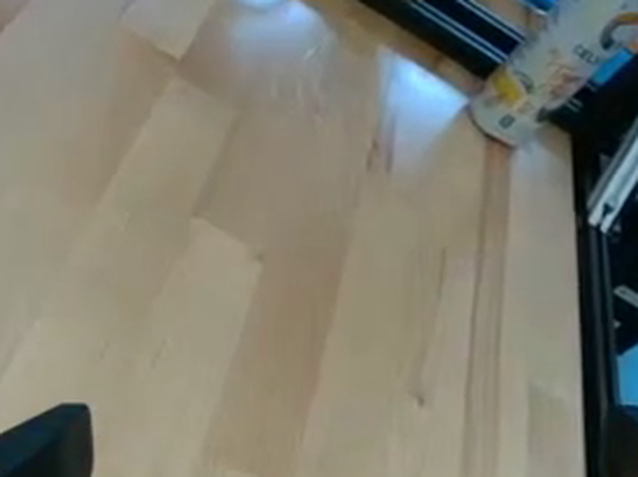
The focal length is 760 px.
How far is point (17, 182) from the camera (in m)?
0.376
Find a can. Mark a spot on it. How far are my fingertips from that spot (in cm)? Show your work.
Where the fingertips would meet: pixel (344, 435), depth ≈ 11.0 cm
Can: pixel (606, 8), depth ≈ 50.5 cm
Ahead = object depth - fingertip depth = 50.5 - 11.0 = 39.5 cm
Right of the fingertips ≈ 21.4 cm
Down from the fingertips ≈ -21.8 cm
Distance = sqrt(ahead^2 + right^2 + down^2) = sqrt(39.5^2 + 21.4^2 + (-21.8)^2) = 49.9 cm
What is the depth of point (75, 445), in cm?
9.9
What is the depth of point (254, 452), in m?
0.359
